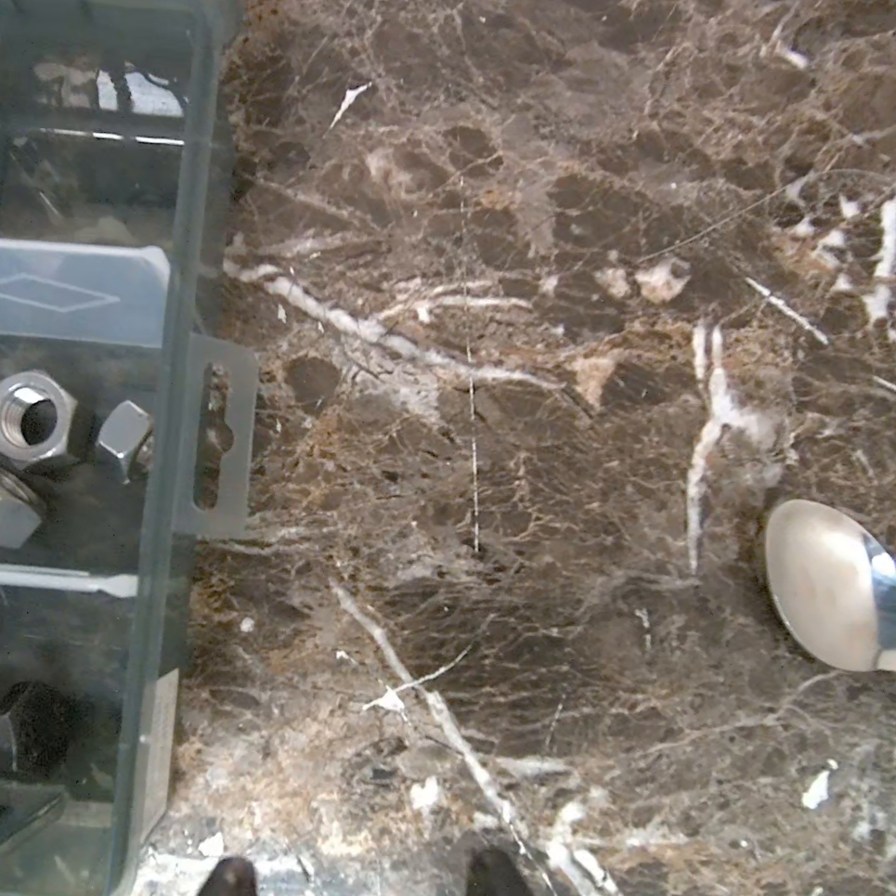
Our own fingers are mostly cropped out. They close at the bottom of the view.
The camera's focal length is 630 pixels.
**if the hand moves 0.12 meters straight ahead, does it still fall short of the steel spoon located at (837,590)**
no

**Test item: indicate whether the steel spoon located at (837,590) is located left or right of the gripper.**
right

